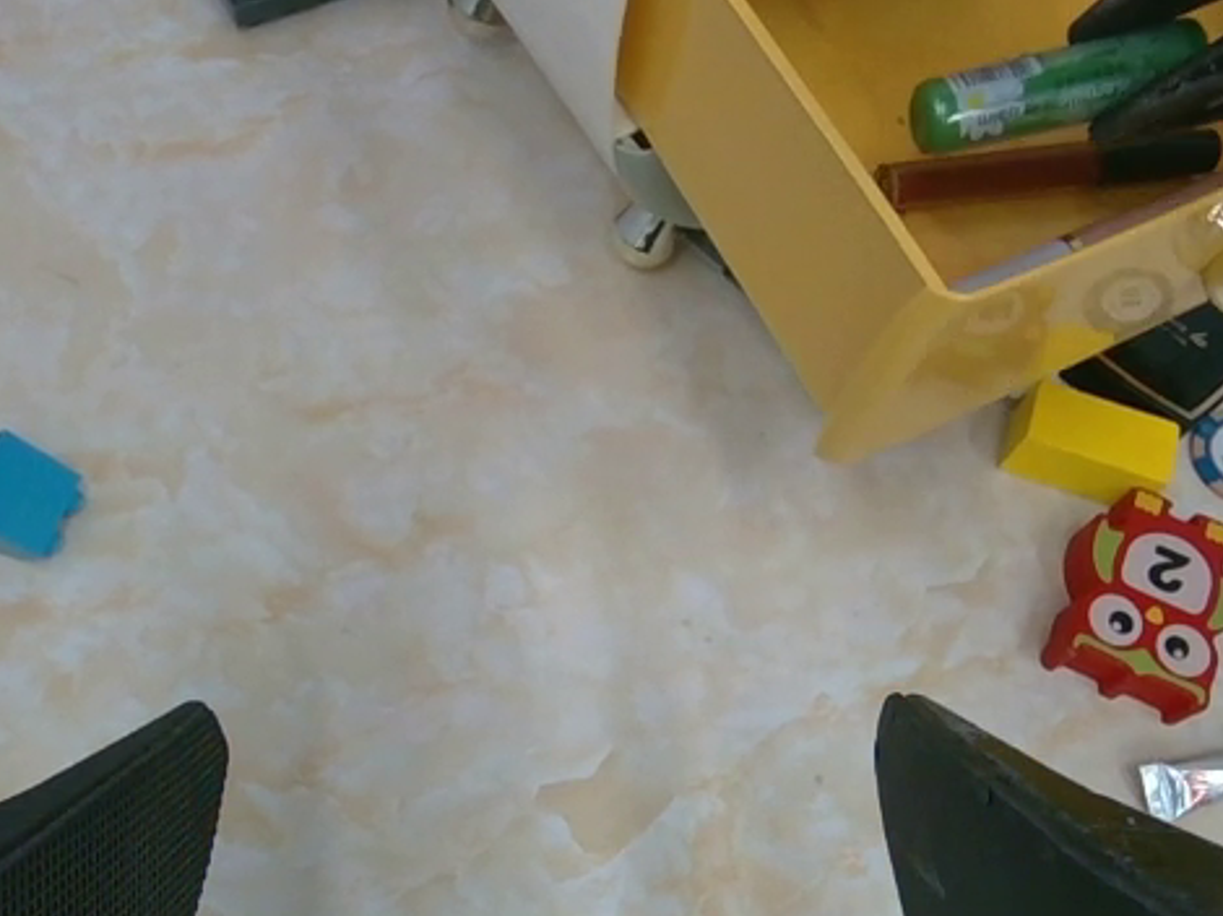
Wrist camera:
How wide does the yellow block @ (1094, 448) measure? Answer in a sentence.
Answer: The breadth of the yellow block @ (1094, 448) is about 33 millimeters.
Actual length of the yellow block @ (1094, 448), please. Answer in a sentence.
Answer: A ruler laid along the yellow block @ (1094, 448) would read about 56 millimeters.
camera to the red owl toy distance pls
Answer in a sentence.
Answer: The picture puts the red owl toy at a depth of 367 millimeters.
